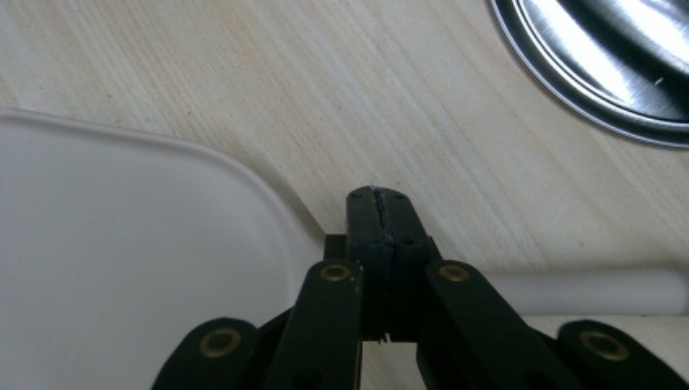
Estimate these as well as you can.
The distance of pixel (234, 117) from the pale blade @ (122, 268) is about 6.2 centimetres.
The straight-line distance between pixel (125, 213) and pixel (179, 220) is 1.8 centimetres.
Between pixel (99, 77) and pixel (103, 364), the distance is 9.6 centimetres.
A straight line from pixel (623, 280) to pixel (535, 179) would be 4.1 centimetres long.
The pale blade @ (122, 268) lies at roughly 11.4 centimetres from the camera.
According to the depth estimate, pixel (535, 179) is 12.4 centimetres from the camera.
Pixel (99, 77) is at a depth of 12.1 centimetres.
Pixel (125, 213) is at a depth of 11.6 centimetres.
